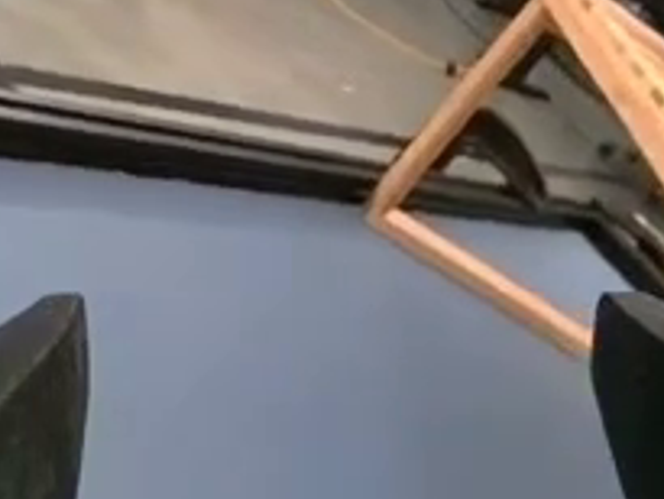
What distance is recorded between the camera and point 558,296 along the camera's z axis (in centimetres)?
58.9

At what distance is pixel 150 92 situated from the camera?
1.701 metres

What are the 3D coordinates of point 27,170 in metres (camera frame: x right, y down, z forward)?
(-0.110, -0.029, 0.371)

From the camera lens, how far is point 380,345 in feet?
1.467

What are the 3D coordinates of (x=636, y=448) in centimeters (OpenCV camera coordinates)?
(2.8, 1.9, 10.3)

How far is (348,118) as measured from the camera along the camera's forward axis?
2.171 metres

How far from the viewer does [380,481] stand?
0.369m

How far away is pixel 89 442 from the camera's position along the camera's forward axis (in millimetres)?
287

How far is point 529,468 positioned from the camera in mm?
448

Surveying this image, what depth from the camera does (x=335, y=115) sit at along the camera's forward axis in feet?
7.038

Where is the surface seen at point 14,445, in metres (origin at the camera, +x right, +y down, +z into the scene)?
(-0.024, 0.015, 0.080)

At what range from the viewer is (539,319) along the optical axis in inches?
21.70
